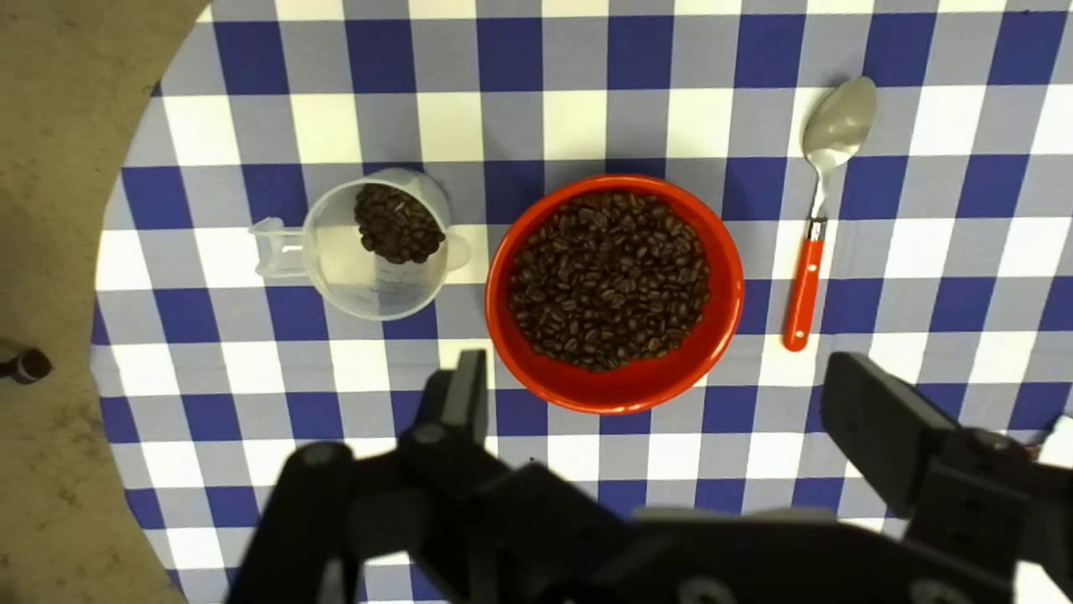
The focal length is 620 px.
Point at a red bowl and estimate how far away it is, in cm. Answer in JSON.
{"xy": [728, 252], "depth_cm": 37.8}
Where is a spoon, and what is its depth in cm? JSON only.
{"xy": [806, 290], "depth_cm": 44.0}
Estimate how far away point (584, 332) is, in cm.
43.5
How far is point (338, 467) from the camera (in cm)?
10.2
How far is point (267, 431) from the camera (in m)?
0.49
